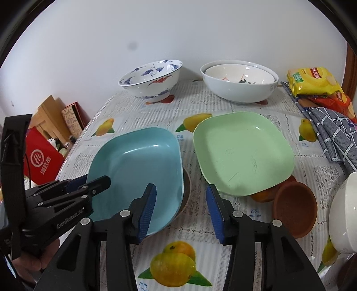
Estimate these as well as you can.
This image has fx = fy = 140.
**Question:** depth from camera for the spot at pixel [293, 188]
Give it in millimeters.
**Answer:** 127 millimeters.

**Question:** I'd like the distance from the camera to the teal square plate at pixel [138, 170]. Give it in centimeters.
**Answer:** 18.6 centimeters.

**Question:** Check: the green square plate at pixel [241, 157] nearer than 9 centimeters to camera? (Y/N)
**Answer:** N.

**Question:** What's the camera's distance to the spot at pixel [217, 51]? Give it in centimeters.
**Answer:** 32.5 centimeters.

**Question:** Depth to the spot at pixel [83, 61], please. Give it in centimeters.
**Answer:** 36.8 centimeters.

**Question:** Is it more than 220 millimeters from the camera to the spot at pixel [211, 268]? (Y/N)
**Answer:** N.

